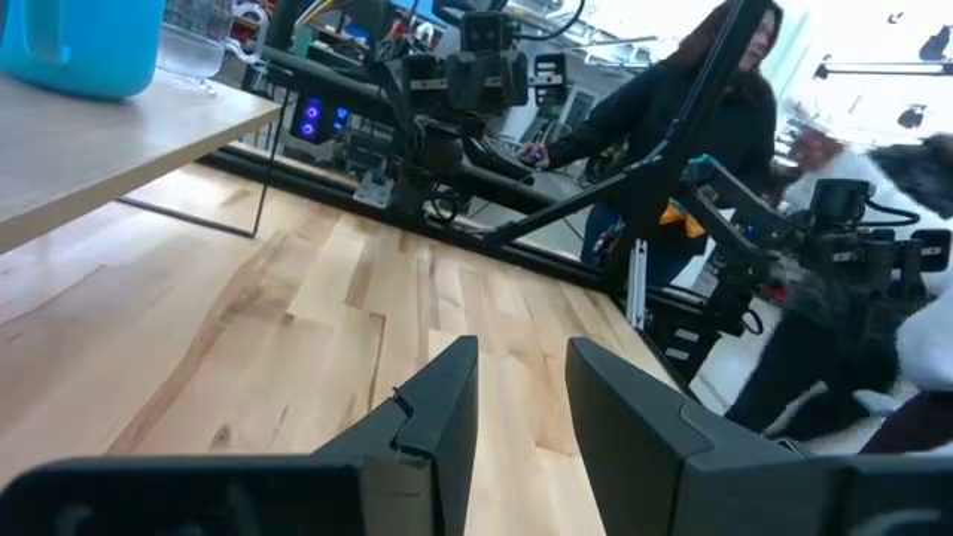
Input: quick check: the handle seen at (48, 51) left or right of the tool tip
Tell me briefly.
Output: Left, as far as I can tell.
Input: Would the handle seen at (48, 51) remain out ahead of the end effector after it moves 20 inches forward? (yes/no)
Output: no
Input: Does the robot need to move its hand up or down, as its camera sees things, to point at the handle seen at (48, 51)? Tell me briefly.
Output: Up from the camera's view.
